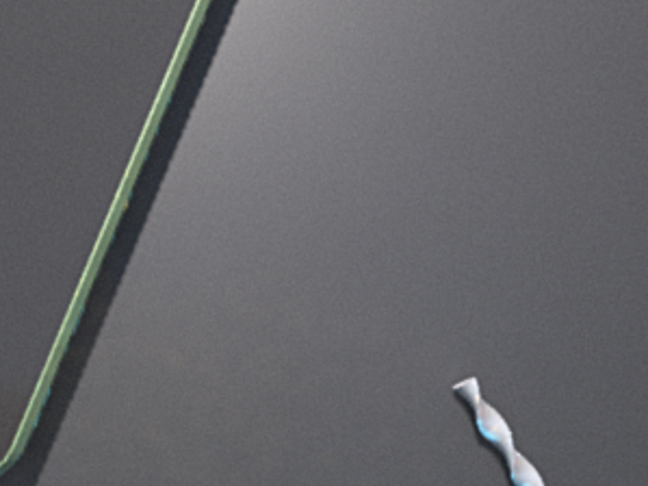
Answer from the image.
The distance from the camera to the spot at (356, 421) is 0.15 meters.
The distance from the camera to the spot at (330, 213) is 0.15 meters.
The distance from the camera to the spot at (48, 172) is 0.13 meters.
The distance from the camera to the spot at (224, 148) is 0.15 meters.
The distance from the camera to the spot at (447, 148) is 0.16 meters.
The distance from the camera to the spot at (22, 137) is 0.13 meters.
